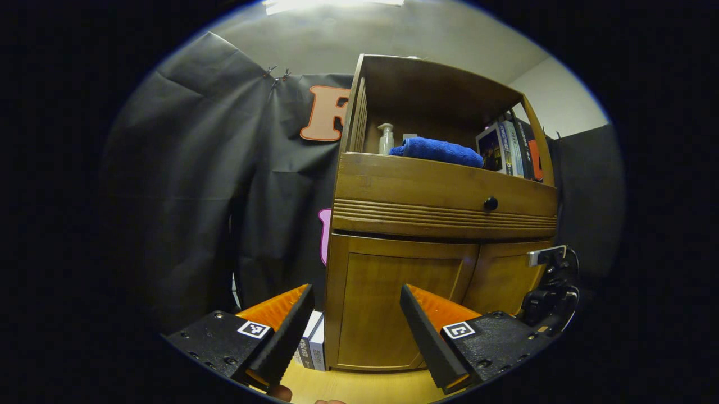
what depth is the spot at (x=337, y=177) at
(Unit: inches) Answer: about 11.6in
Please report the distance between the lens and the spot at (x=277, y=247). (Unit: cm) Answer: about 58.5cm
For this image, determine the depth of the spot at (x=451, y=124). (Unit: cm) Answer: about 64.6cm
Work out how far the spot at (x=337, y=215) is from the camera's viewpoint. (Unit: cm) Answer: about 28.4cm
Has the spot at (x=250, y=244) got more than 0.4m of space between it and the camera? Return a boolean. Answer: true
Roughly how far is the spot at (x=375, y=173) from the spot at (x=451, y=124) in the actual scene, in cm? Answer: about 62.7cm
